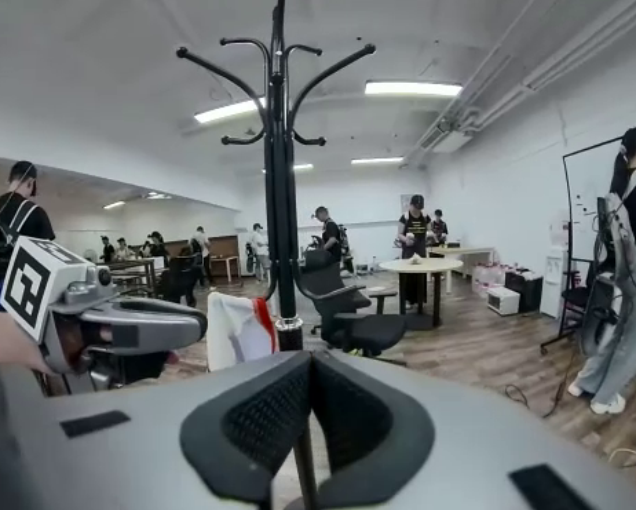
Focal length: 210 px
The depth of the spot at (335, 343) is 143 cm.
When the spot at (358, 124) and the spot at (430, 305) are compared by camera distance, the farther is the spot at (358, 124).
From the viewpoint of this photo, the spot at (289, 276) is 38 cm away.
In the comparison between the spot at (443, 190) and the spot at (475, 186), the closer to the camera is the spot at (475, 186).
The range from the camera to the spot at (419, 364) is 158 cm.
